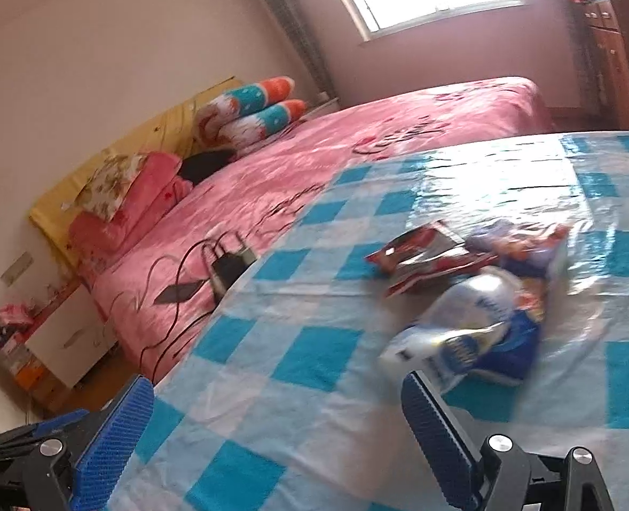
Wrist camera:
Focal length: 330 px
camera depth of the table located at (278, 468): 0.164 meters
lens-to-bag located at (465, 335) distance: 0.152 meters
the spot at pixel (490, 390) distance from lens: 0.151 meters
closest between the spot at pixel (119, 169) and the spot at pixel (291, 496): The spot at pixel (291, 496)
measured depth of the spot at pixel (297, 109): 2.169 meters
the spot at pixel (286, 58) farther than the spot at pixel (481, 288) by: 2.602 meters
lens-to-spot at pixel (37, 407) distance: 1.307 meters
